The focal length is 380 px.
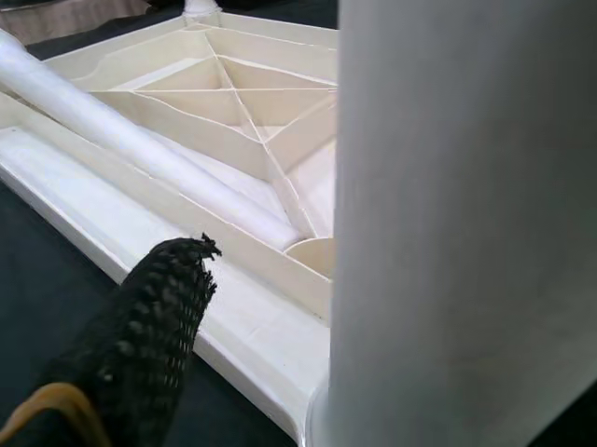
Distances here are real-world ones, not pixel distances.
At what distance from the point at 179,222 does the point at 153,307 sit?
0.137 metres

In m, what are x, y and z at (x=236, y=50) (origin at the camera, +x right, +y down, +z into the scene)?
(-0.064, -0.176, 0.396)

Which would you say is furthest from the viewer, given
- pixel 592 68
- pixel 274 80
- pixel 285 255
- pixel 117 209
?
pixel 274 80

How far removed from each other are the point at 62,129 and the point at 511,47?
287 mm

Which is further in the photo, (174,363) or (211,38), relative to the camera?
(211,38)

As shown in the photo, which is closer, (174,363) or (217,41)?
(174,363)

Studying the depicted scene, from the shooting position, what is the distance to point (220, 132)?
252mm

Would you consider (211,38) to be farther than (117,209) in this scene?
Yes

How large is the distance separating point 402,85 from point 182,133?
0.247 metres

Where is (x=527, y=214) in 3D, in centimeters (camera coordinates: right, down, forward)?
(3.7, 0.0, 6.1)

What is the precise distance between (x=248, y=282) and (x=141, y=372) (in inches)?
4.56

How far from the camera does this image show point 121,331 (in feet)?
0.205

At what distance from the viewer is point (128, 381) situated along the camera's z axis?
2.37 inches

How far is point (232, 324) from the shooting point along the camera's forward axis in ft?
0.528

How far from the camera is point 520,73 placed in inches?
2.18

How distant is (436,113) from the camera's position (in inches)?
2.42

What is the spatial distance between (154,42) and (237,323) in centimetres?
34.9

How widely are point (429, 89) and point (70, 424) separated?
7.5 centimetres

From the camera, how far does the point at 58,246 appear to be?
0.230 meters

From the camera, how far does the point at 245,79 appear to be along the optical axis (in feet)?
1.122

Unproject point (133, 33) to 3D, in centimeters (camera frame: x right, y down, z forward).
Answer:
(-16.3, -18.4, 37.7)

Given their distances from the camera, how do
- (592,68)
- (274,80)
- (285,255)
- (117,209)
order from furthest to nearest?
(274,80) > (117,209) > (285,255) > (592,68)

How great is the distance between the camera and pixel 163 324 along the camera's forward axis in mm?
69
